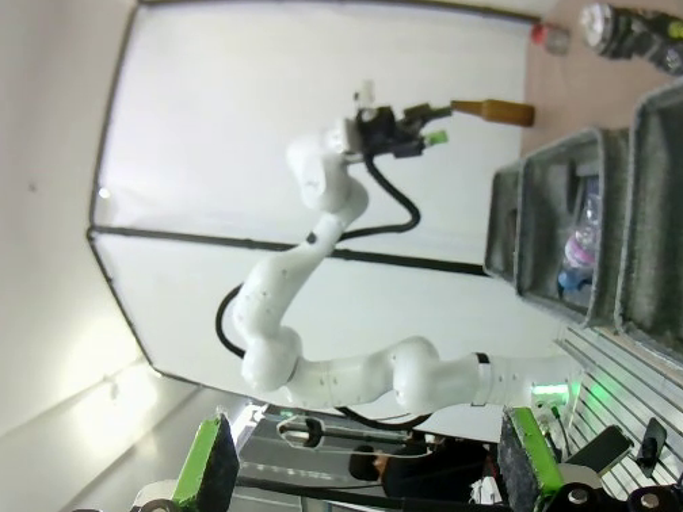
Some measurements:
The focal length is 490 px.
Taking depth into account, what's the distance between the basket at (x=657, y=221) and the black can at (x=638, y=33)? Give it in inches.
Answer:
7.4 in
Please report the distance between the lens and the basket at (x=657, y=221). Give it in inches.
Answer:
15.3 in
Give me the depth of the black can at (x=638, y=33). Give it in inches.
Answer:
15.3 in
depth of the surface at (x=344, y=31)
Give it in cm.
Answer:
154.5 cm
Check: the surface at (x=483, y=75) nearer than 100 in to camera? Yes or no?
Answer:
Yes
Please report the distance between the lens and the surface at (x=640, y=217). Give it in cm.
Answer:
39.4 cm
